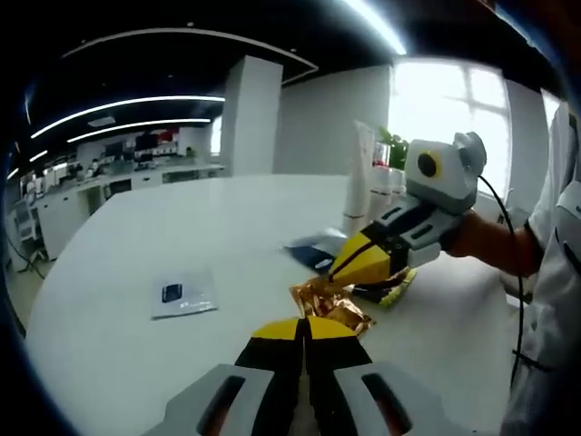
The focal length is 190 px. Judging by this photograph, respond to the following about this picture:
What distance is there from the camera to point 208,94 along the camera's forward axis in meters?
3.27

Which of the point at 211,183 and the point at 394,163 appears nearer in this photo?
the point at 211,183

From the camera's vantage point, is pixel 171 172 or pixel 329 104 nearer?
pixel 171 172

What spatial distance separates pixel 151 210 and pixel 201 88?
4329mm

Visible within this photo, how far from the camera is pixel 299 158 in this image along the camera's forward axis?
126.64 inches

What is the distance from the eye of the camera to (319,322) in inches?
3.73

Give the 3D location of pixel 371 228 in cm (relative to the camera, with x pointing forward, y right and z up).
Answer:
(17.0, 6.7, 0.0)

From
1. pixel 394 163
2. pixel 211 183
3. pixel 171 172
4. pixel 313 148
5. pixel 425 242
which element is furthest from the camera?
pixel 313 148

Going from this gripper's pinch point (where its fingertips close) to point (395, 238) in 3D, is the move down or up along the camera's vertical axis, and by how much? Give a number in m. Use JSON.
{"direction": "up", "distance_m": 0.042}

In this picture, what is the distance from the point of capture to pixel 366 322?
12.2cm

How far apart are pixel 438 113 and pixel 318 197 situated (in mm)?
2373

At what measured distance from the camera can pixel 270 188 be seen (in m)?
0.66

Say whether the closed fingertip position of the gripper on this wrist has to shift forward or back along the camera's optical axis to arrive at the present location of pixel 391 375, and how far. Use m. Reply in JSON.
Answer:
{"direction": "back", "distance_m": 0.078}

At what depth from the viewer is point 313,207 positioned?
0.45 m

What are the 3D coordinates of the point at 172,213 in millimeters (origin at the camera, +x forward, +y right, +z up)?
(339, -264, 31)

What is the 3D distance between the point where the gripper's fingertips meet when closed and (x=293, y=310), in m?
0.03

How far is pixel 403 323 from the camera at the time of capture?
0.13m

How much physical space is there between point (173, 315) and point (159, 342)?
3.1 centimetres

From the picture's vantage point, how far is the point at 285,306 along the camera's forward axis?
0.495 feet

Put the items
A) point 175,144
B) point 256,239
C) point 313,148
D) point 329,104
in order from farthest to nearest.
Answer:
point 175,144
point 313,148
point 329,104
point 256,239

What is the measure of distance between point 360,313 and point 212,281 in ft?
0.45

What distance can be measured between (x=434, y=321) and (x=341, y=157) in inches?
111.27

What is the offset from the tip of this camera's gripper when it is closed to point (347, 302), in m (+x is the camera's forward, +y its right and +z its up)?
(0.003, 0.037, -0.002)

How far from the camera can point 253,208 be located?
412mm

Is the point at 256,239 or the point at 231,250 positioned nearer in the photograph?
the point at 231,250

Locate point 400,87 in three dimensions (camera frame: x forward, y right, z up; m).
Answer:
(1.808, 1.369, 1.907)

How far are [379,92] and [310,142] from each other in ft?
4.65
